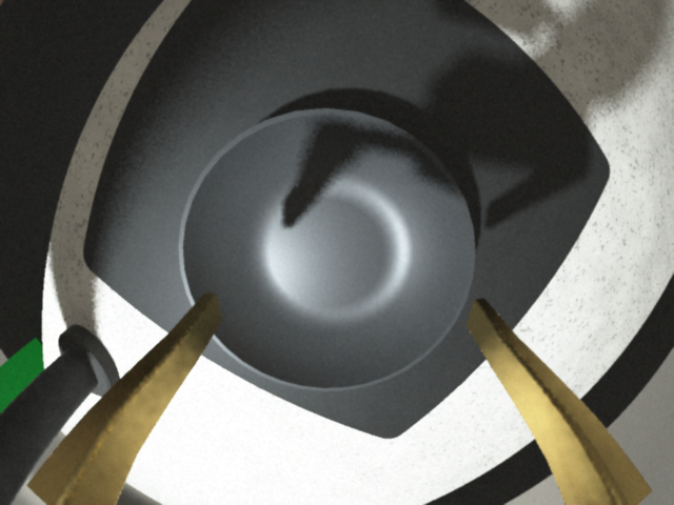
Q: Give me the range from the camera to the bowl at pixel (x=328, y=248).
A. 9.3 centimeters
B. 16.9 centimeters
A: B. 16.9 centimeters
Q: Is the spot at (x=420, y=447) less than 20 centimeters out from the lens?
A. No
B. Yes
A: A. No
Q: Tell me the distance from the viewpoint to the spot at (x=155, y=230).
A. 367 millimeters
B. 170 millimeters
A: B. 170 millimeters
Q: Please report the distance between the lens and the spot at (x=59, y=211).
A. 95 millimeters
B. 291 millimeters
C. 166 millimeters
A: C. 166 millimeters
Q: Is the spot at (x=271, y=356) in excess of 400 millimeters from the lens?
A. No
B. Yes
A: A. No
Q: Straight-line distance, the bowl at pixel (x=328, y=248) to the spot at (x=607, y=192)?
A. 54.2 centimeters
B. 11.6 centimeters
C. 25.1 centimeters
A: C. 25.1 centimeters
